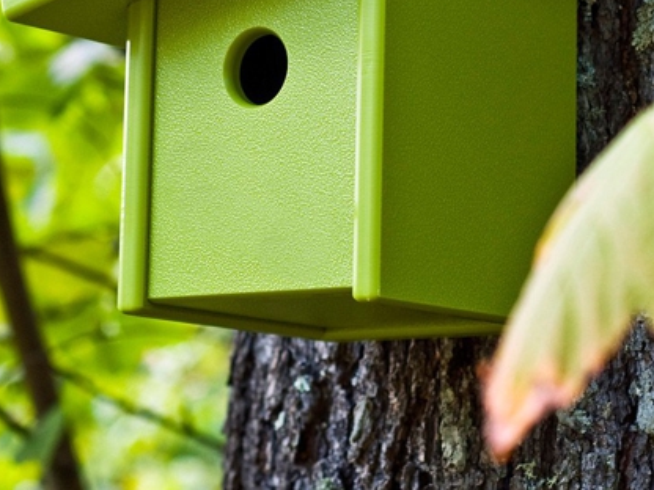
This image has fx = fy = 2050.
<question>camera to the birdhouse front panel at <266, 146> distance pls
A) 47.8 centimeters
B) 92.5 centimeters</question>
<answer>B</answer>
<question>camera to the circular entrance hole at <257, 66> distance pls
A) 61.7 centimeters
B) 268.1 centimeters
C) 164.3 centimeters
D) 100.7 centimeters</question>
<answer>D</answer>
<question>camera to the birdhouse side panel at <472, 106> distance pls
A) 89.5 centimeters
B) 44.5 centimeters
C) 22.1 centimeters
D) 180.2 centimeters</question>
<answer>A</answer>
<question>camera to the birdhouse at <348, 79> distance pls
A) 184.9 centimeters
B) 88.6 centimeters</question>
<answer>B</answer>
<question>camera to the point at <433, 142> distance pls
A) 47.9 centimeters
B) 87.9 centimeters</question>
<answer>B</answer>
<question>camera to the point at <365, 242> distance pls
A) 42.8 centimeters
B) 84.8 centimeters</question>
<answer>B</answer>
